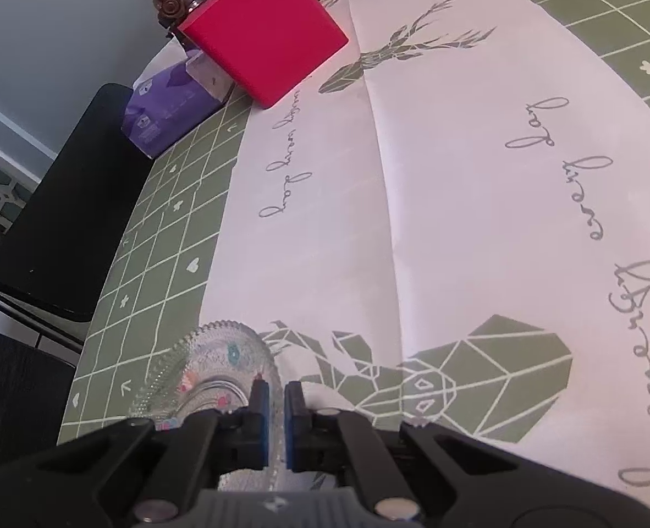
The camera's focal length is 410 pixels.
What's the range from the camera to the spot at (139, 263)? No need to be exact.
Roughly 37 centimetres from the viewpoint.
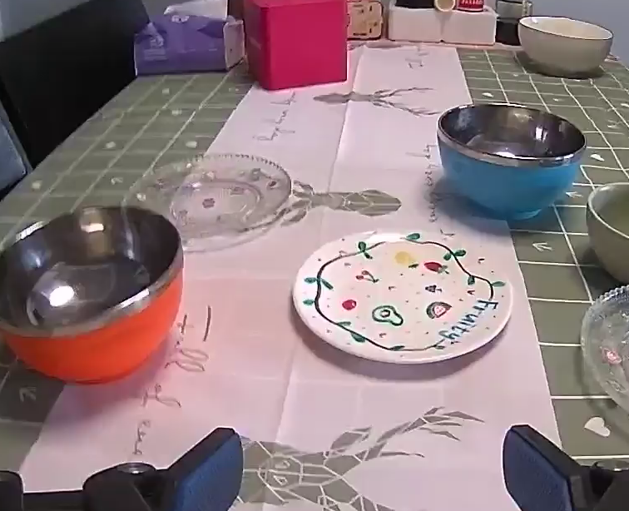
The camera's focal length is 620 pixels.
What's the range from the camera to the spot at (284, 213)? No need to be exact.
Roughly 53 centimetres from the viewpoint.
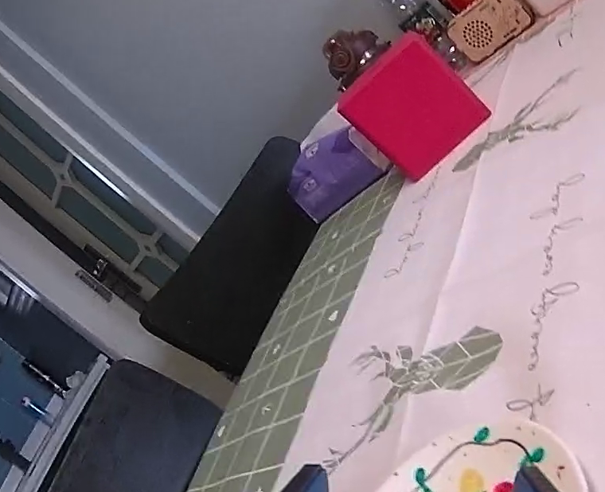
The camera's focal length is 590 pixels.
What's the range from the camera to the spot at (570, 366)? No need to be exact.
Roughly 25 centimetres from the viewpoint.
